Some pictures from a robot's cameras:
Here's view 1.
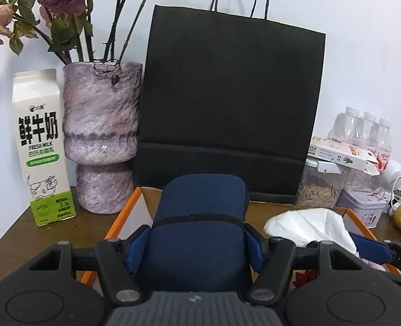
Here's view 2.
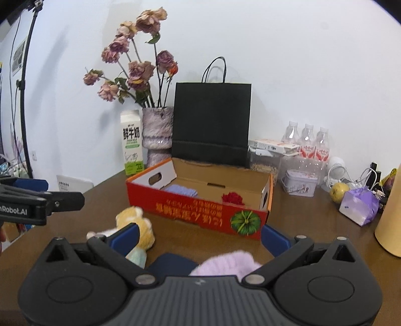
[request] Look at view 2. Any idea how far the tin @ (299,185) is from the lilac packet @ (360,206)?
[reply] roughly 8.3 inches
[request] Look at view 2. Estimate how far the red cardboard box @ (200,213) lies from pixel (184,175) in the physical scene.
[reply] roughly 10.5 inches
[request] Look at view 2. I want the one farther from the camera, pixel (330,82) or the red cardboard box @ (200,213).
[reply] pixel (330,82)
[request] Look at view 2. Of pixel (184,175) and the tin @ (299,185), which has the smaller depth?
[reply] the tin @ (299,185)
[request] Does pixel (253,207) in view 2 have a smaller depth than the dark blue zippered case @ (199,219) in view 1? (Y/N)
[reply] N
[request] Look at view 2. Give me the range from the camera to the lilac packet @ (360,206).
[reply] roughly 14.5 inches
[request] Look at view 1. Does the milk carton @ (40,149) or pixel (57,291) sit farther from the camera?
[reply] the milk carton @ (40,149)
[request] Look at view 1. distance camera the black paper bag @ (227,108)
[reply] roughly 12.0 inches
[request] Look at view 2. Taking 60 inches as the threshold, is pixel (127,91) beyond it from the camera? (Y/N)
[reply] N
